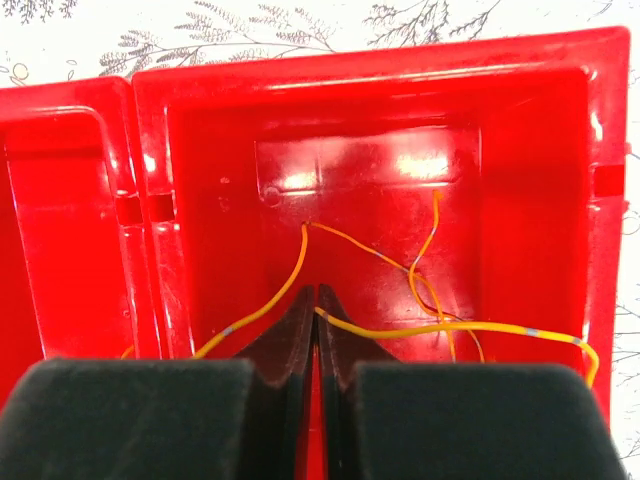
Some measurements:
camera range to pixel column 123, row 169:
104 millimeters
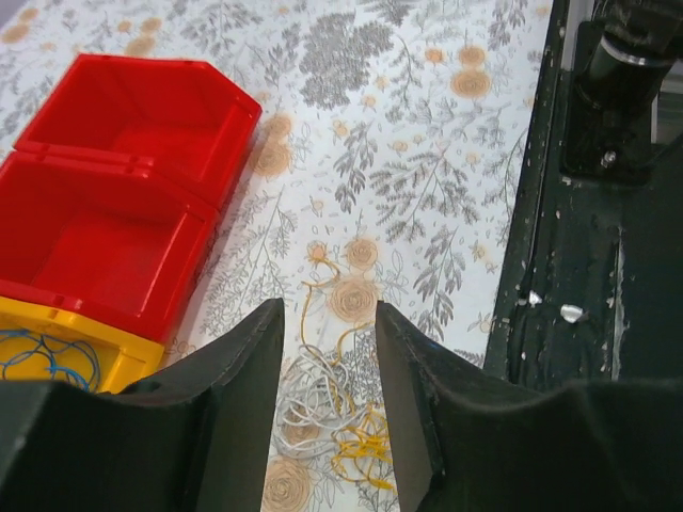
camera range to pixel column 179, row 16:
537 millimeters
